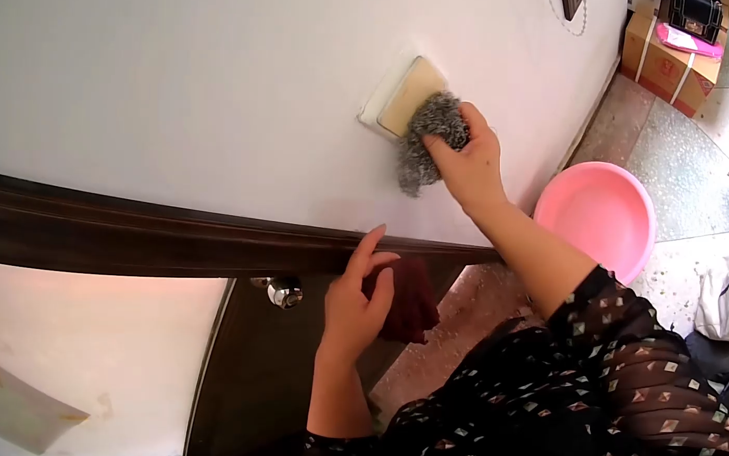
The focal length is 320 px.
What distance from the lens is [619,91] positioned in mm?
887

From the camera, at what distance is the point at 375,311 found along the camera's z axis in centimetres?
31.3

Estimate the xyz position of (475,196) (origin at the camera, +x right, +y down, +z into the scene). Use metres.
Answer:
(0.100, -0.028, 0.276)

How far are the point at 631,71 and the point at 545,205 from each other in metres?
0.786

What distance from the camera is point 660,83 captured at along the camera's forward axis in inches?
27.63

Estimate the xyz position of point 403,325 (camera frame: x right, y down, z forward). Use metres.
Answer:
(0.040, 0.104, 0.328)

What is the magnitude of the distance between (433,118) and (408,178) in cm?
6.5

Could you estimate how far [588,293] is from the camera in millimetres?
222

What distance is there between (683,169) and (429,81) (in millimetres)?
1213

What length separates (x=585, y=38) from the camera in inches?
19.35

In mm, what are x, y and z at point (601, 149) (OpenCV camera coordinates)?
(880, -288, 935)

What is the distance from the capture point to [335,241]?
329 millimetres

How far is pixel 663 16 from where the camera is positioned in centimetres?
52.5

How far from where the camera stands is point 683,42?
1.594 feet

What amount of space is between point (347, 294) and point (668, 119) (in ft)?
4.437

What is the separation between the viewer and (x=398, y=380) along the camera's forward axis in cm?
140.0

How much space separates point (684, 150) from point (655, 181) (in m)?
0.203

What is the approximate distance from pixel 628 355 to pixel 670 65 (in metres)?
1.102
